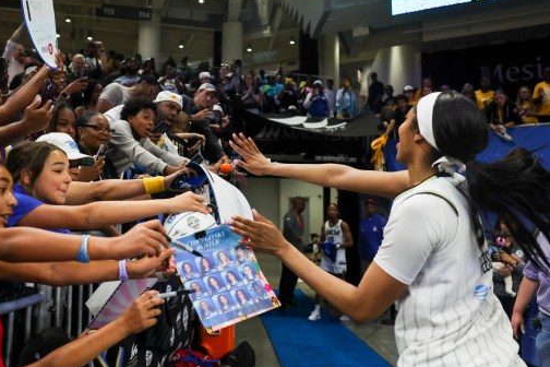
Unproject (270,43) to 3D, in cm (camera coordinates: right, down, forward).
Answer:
(-24, -676, 2667)

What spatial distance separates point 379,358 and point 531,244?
5.88 metres

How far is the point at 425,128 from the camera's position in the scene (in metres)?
1.90

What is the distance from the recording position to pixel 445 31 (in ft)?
61.7

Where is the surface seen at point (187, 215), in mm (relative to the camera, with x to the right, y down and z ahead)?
(-398, 146, 2519)

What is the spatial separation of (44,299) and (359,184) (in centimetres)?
158

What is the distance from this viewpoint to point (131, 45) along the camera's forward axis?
27474 millimetres

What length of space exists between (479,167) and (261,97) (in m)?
11.8

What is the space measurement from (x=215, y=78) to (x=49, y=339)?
12.4 meters

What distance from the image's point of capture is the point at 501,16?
56.4ft

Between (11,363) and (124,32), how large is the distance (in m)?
25.1

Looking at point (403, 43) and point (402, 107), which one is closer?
point (402, 107)

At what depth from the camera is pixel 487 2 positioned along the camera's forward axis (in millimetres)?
16323

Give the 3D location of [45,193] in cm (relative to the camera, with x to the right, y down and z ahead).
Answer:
(-108, 5, 259)

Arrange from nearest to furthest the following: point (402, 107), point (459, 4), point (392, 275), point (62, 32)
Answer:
point (392, 275), point (402, 107), point (459, 4), point (62, 32)

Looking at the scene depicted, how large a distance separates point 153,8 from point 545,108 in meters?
16.2

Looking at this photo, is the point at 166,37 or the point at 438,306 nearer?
the point at 438,306

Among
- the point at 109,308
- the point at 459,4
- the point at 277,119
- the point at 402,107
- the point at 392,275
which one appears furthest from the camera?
the point at 459,4

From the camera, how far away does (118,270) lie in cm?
218

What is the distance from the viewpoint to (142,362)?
3.74 metres

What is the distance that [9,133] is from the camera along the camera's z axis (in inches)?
103

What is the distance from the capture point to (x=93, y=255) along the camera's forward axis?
1.82 meters

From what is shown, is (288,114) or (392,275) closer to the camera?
(392,275)
